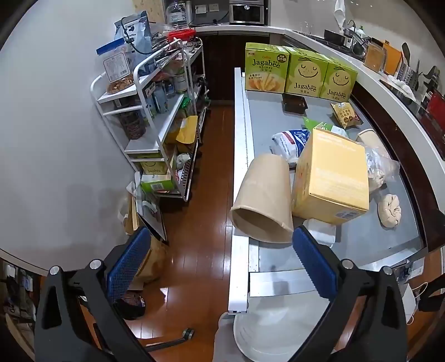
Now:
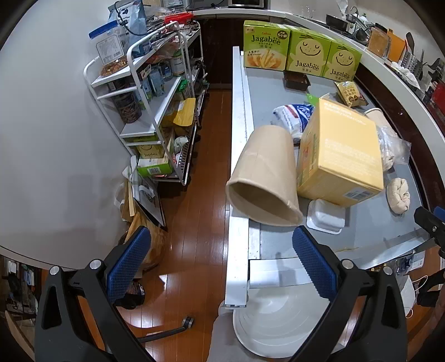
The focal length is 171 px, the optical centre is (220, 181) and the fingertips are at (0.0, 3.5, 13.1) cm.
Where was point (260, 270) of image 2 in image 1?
[259, 281]
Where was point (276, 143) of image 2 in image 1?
[273, 172]
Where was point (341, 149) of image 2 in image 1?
[331, 177]
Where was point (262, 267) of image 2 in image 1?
[261, 278]
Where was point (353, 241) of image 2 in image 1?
[345, 255]
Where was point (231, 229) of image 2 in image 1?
[233, 246]
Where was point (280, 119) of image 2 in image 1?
[278, 145]
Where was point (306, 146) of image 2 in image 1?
[300, 172]
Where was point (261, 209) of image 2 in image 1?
[260, 229]
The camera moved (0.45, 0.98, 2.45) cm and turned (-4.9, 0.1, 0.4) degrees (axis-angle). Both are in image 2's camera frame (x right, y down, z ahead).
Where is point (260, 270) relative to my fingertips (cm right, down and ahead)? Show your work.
In image 1: (259, 281)
Lens distortion: too large to triangulate
Estimated depth: about 14.3 cm
Right of the camera: about 3.7 cm
Down from the camera: about 8.3 cm
Offset = (right, down, depth) - fingertips = (3.7, 8.3, 14.3) - (0.0, 3.5, 13.1) = (3.7, 4.8, 1.2) cm
Between the fingers? no
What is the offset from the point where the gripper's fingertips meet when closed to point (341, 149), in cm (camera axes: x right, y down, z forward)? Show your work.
In image 1: (331, 177)
Lens distortion: too large to triangulate
Estimated depth: about 11.7 cm
Right of the camera: about 10.3 cm
Down from the camera: about -2.7 cm
Offset = (right, down, depth) - fingertips = (10.3, -2.7, 11.7) - (0.0, 3.5, 13.1) = (10.3, -6.2, -1.4) cm
Between the fingers? no
